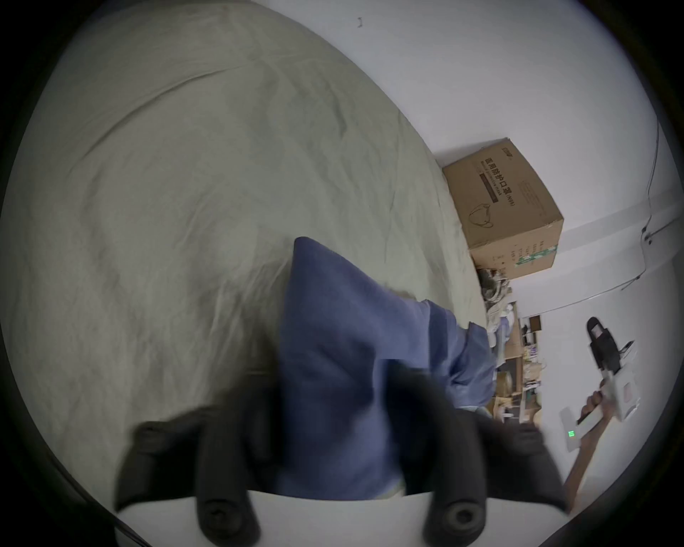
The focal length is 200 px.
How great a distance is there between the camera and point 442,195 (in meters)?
0.556

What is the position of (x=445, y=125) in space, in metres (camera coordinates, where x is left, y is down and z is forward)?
(-0.527, -0.762, 0.759)

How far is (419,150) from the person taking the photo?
0.538 m

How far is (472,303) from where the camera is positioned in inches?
18.79

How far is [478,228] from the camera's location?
76.8cm

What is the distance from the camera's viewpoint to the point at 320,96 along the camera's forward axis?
171 millimetres

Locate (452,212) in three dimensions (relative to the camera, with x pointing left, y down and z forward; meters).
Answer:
(-0.386, -0.219, 0.625)

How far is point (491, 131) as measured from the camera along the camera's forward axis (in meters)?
0.710

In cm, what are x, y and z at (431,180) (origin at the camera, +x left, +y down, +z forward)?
(-25.0, -26.3, 49.2)

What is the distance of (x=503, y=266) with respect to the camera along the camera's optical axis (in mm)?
835

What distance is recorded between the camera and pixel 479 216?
77.6cm

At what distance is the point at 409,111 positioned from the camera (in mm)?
729

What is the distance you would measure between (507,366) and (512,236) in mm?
1511
